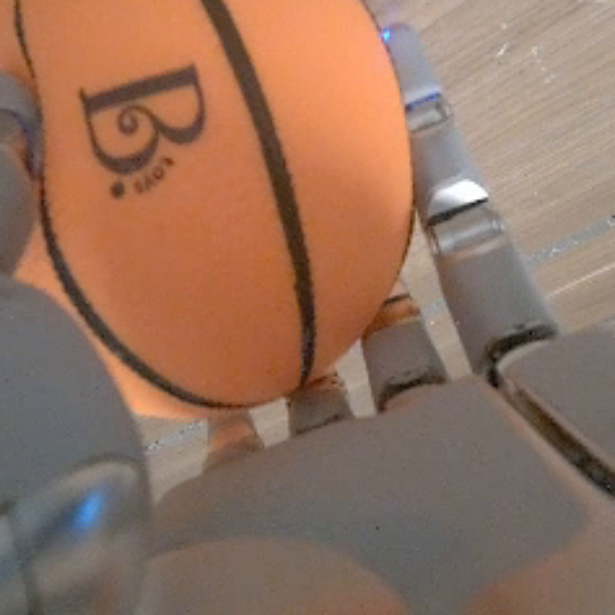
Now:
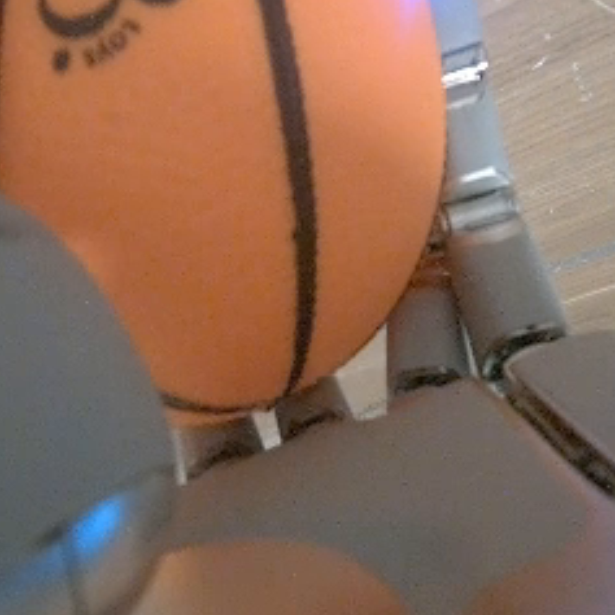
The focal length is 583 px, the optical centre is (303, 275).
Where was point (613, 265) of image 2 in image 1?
[607, 245]
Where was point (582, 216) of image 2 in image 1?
[567, 197]
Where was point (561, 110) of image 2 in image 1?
[529, 94]
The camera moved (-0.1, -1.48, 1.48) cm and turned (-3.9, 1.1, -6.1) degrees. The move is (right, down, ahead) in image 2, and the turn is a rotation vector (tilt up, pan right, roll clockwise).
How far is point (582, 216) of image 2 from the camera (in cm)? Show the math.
In image 1: (567, 197)
Lens distortion: small, but non-square pixels can throw off triangulation
Estimated depth: about 25.6 cm
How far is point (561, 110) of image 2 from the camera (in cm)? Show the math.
In image 1: (529, 94)
Lens distortion: small, but non-square pixels can throw off triangulation
Estimated depth: about 18.7 cm
